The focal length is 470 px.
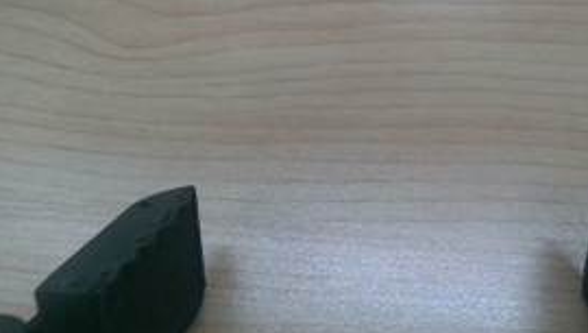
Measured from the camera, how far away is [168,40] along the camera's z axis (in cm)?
14.4

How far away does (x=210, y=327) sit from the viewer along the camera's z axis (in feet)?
0.329

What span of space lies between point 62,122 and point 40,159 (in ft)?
0.038

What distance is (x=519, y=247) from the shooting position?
0.332 feet

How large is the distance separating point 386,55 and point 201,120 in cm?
5.4

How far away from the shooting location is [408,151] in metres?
0.117

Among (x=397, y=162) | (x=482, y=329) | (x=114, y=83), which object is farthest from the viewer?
(x=114, y=83)

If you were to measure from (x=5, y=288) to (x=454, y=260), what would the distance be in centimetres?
9.9

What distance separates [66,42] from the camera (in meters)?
0.147

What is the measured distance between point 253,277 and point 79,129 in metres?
0.063

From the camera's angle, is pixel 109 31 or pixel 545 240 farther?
pixel 109 31

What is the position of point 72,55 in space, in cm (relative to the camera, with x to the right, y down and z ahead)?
(-6.2, -3.1, 14.4)

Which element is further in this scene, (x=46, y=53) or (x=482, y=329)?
(x=46, y=53)

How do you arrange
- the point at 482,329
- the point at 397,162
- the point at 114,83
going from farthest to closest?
the point at 114,83, the point at 397,162, the point at 482,329

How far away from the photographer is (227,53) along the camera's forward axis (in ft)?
0.456

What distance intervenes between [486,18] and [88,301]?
0.418 ft

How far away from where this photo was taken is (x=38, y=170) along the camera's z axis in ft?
0.411

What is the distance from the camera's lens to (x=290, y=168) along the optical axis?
0.118 m

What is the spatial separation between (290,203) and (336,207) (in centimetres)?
1.1

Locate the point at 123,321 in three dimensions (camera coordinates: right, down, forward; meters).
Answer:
(-0.024, 0.022, 0.069)

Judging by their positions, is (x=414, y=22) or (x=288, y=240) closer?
(x=288, y=240)

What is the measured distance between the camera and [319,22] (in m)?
0.142

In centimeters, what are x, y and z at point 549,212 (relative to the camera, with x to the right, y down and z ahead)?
(6.0, 1.1, 10.5)
